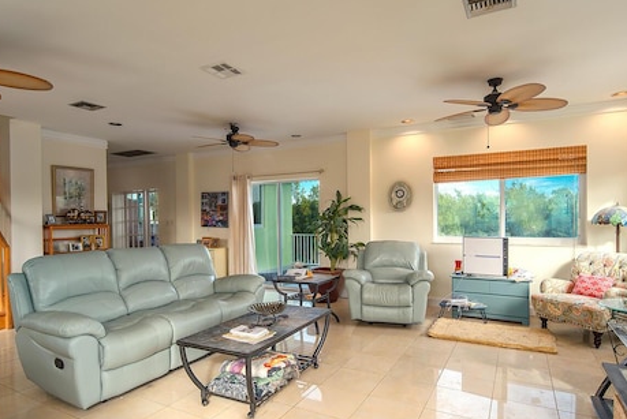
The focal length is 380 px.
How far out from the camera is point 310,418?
240 cm

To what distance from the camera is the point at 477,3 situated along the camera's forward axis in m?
2.45

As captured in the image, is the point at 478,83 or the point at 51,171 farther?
the point at 51,171

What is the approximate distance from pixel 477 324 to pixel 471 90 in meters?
2.59

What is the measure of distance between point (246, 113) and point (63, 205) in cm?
339

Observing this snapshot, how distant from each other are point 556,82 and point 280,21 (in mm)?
2951

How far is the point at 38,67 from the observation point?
11.0ft

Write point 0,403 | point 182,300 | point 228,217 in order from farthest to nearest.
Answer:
point 228,217
point 182,300
point 0,403

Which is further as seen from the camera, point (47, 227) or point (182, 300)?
point (47, 227)

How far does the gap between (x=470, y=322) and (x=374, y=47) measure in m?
3.22

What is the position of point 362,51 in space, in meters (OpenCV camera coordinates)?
(0.39, -1.27, 3.16)

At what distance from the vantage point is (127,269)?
352 cm

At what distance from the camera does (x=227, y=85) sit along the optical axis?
3896 millimetres

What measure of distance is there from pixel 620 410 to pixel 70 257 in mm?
3967

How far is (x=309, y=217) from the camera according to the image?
7838 mm

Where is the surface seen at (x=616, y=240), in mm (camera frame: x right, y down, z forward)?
(3500, 370, 4486)

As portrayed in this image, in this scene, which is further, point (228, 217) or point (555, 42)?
point (228, 217)

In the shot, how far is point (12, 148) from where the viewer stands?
197 inches

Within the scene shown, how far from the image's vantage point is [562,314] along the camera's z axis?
3816 mm

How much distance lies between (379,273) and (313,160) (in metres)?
2.56

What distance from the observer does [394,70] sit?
3.57 metres

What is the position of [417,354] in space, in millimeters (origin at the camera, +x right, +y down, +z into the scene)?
(956, 1340, 3512)

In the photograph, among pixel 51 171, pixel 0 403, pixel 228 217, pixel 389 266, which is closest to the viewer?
pixel 0 403
